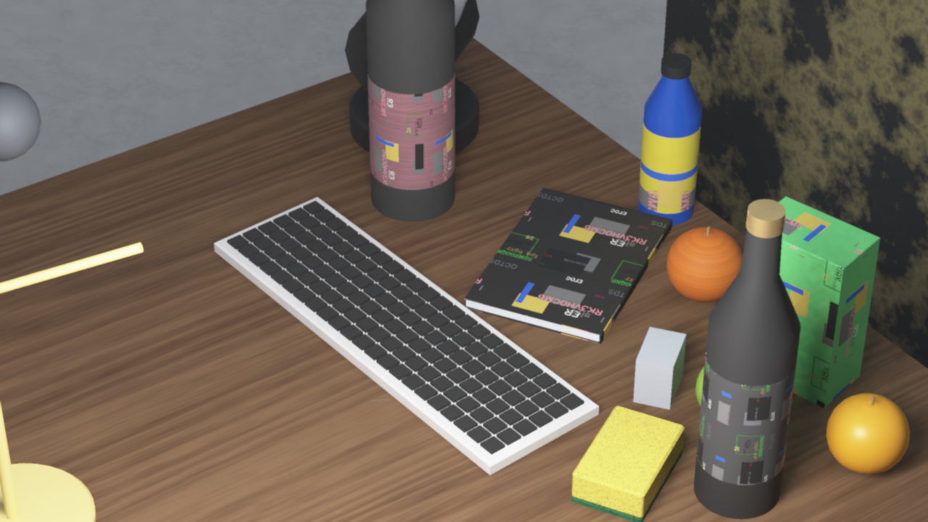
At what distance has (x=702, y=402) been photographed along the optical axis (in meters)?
1.799

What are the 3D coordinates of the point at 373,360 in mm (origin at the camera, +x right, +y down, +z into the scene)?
(-85, 94, 1983)

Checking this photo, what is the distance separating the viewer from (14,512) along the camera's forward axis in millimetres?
1805

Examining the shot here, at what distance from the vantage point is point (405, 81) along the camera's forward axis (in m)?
2.087

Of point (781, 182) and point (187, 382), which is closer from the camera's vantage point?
point (187, 382)

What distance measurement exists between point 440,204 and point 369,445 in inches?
14.38

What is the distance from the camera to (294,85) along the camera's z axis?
13.090ft

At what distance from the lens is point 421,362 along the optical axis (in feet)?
6.484

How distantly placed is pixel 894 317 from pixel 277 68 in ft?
5.889

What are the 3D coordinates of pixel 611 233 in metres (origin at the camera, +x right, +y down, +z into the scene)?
(0.150, -0.028, 2.152)

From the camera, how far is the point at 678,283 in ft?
6.737

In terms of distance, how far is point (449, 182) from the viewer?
2.187m

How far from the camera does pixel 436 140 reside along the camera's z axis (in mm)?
2137

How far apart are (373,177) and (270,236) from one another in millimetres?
129

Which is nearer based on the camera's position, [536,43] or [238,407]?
[238,407]

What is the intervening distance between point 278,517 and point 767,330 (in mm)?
455
